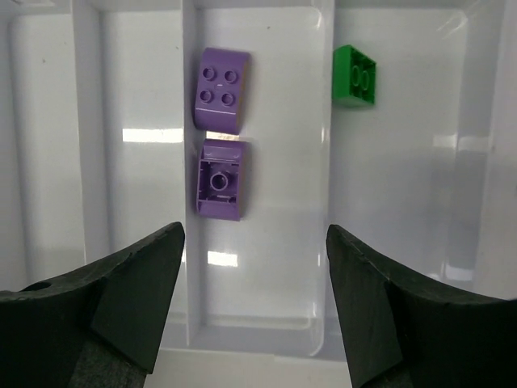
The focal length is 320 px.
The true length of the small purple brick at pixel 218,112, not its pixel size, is 6 centimetres.
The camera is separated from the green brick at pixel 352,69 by 20 centimetres.
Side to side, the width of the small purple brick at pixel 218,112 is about 3 centimetres.
